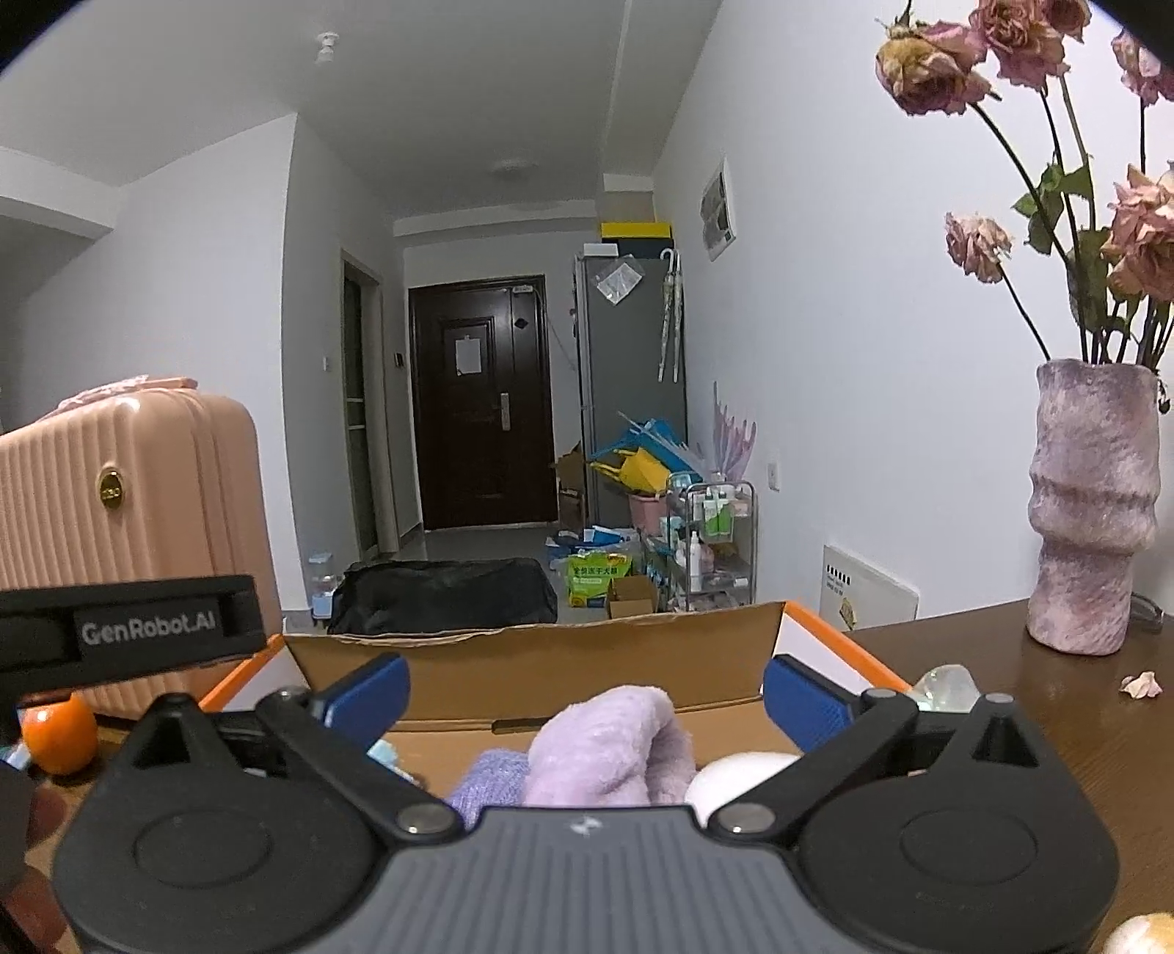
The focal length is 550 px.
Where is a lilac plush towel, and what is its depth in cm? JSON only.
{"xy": [617, 750], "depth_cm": 15.8}
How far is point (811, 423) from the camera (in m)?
1.376
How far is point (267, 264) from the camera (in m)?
2.104
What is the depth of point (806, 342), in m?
1.349
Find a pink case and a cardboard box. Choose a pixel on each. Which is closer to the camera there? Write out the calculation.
Pink case: pixel (136, 485), depth ≈ 24.6 cm
Cardboard box: pixel (633, 594), depth ≈ 209.5 cm
Depths: 24.6 < 209.5
Closer: pink case
